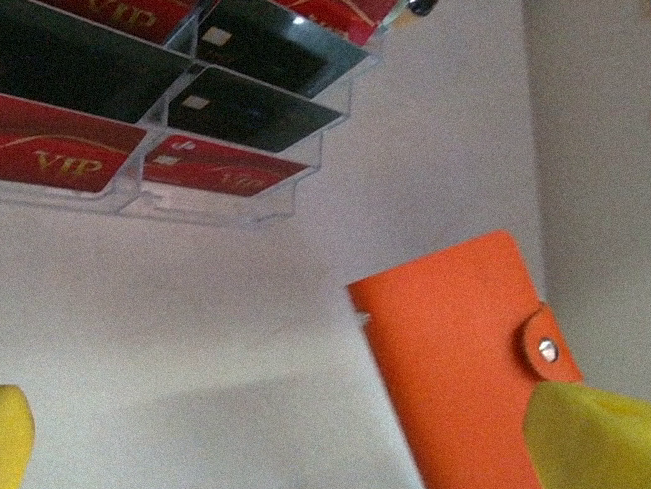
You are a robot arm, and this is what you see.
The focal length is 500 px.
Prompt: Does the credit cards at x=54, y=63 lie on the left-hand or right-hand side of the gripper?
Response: Left

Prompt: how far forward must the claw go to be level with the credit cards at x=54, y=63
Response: Approx. 4.9 in

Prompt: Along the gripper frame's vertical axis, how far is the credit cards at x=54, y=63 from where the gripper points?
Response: Up by 1.8 in

